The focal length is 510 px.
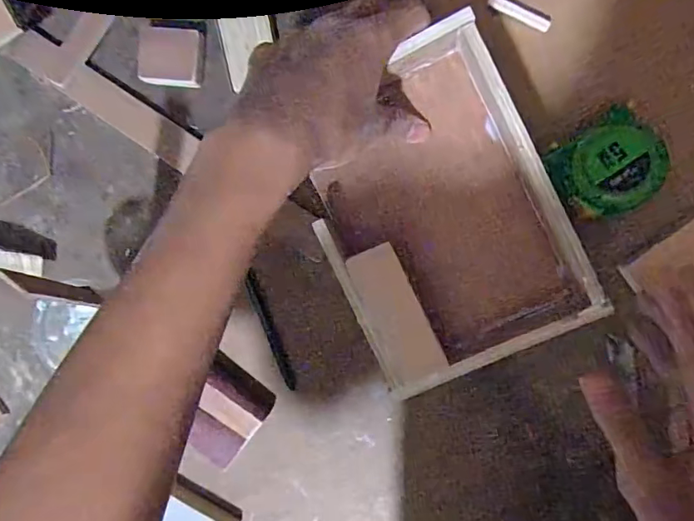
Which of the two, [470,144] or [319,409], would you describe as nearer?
[470,144]

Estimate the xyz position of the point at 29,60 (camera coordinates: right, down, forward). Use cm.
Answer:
(-27.0, -17.0, 43.4)

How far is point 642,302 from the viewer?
0.378m

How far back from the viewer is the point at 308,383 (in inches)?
16.90

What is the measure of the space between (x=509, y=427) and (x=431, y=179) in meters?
0.207

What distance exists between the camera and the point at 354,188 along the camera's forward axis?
0.357 metres

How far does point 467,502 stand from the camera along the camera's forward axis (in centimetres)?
41.5

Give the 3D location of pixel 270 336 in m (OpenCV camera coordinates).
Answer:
(-0.065, 0.064, 0.429)

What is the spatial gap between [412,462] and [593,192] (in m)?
0.255

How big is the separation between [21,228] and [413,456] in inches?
15.36

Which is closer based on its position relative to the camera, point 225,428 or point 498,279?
point 498,279

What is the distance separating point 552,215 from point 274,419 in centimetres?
27.5

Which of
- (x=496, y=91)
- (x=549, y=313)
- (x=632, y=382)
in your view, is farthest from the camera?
(x=632, y=382)

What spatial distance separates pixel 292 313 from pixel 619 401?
0.851ft

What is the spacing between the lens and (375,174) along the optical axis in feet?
1.164

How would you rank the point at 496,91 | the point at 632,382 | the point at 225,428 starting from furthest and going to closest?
the point at 225,428 → the point at 632,382 → the point at 496,91

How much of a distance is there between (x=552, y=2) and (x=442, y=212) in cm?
17.9

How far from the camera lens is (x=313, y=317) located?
0.424 metres

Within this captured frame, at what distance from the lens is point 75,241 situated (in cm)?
45.1

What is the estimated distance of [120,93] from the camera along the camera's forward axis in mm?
431

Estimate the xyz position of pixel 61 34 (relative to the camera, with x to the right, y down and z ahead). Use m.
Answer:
(-0.241, -0.191, 0.430)

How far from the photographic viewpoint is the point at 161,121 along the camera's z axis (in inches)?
16.66

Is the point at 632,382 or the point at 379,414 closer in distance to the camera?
the point at 632,382
